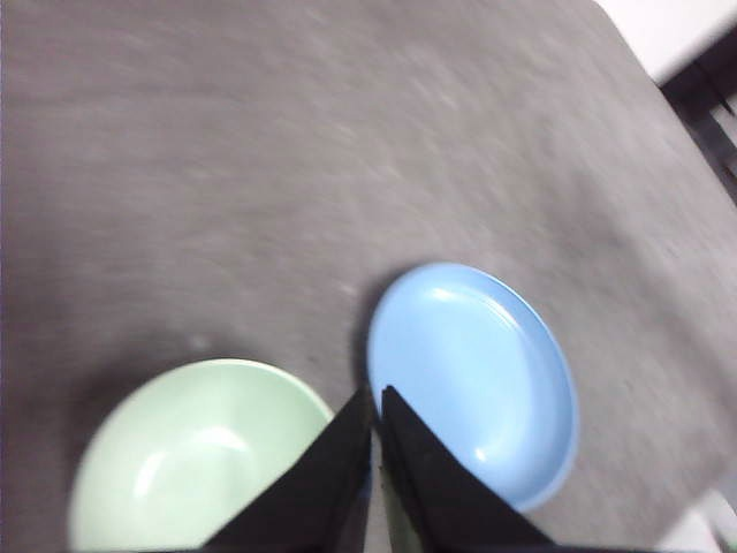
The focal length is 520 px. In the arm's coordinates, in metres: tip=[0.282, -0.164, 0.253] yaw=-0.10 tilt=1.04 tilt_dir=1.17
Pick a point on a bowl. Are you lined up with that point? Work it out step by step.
Bowl: at (202, 454)
Spot straight below the gripper: (197, 544)
Error right in the picture: about -0.007 m
Error up in the picture: about 0.049 m
Picture right, in the arm's axes = (cos(yaw), sin(yaw)) = (cos(-0.10), sin(-0.10)) = (0.995, -0.100)
Picture up, in the arm's axes = (-sin(yaw), cos(yaw)) = (0.100, 0.995)
Move = error right * picture right + error up * picture up = -0.007 * (0.995, -0.100) + 0.049 * (0.100, 0.995) = (-0.002, 0.049) m
Target = tip + move = (0.282, -0.164) + (-0.002, 0.049) = (0.280, -0.115) m
Length of the move = sqrt((-0.002)^2 + 0.049^2) = 0.049 m
Lined up (within 0.02 m)? 0.049 >= 0.02, so no
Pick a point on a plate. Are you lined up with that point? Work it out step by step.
Plate: at (473, 381)
Spot straight below the gripper: (197, 544)
Error right in the picture: about 0.197 m
Error up in the picture: about 0.129 m
Picture right, in the arm's axes = (cos(yaw), sin(yaw)) = (cos(-0.10), sin(-0.10)) = (0.995, -0.100)
Picture up, in the arm's axes = (-sin(yaw), cos(yaw)) = (0.100, 0.995)
Move = error right * picture right + error up * picture up = 0.197 * (0.995, -0.100) + 0.129 * (0.100, 0.995) = (0.209, 0.109) m
Target = tip + move = (0.282, -0.164) + (0.209, 0.109) = (0.491, -0.055) m
Length of the move = sqrt(0.209^2 + 0.109^2) = 0.236 m
Lined up (within 0.02 m)? 0.236 >= 0.02, so no
